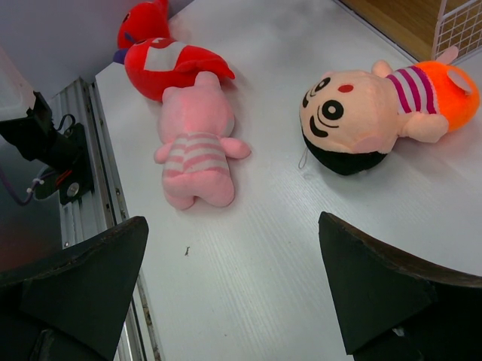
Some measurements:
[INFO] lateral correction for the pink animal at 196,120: Left 5.4 centimetres.
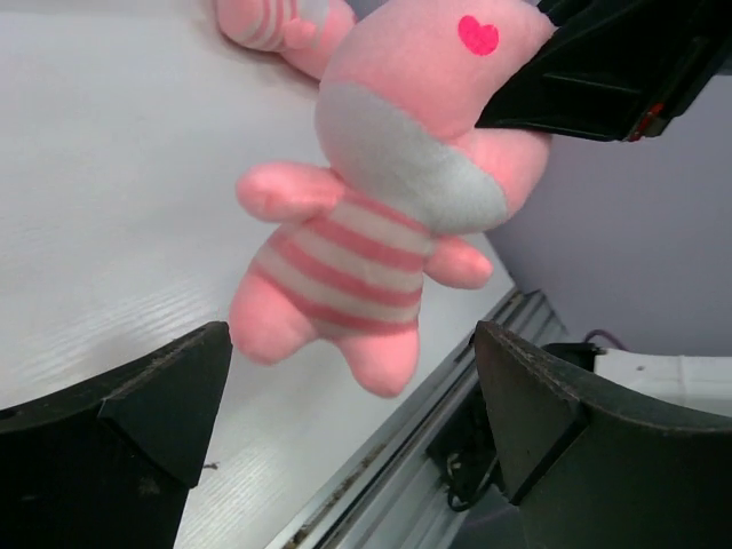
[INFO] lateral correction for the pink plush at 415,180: Right 2.5 centimetres.
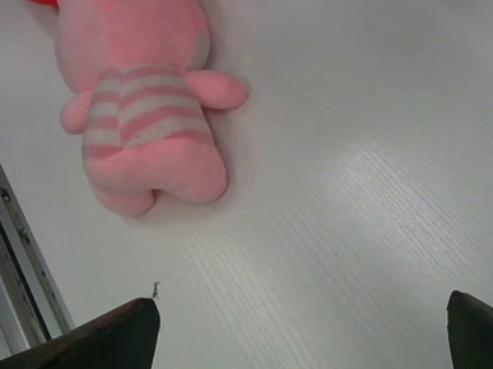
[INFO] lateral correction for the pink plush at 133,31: Left 11.8 centimetres.
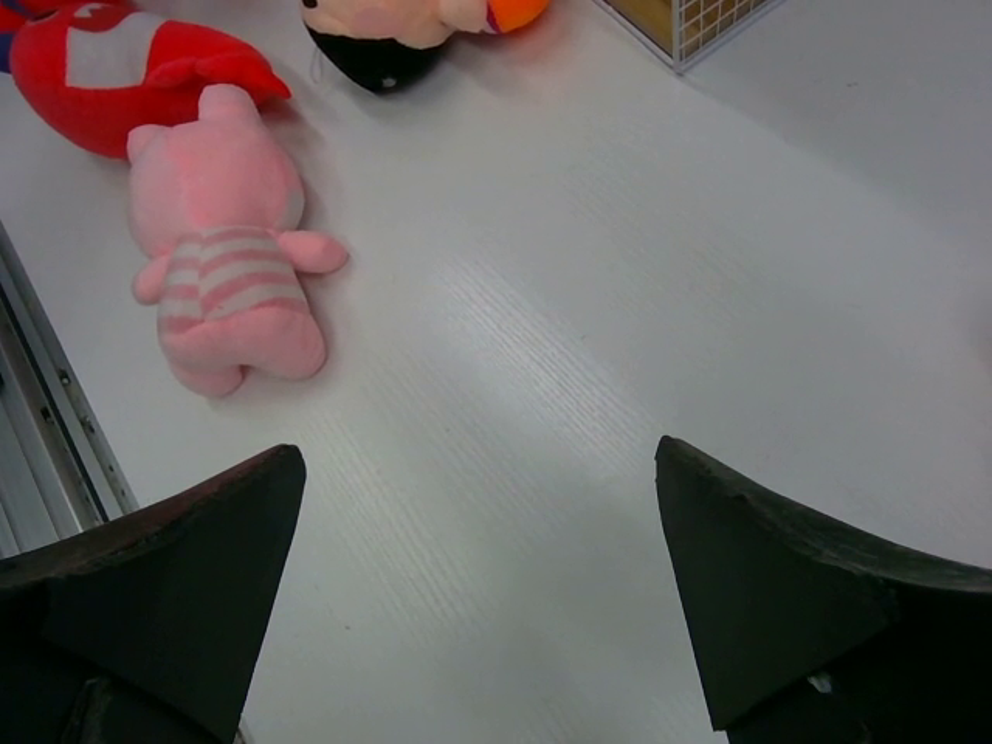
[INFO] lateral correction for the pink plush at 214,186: Left 16.6 centimetres.
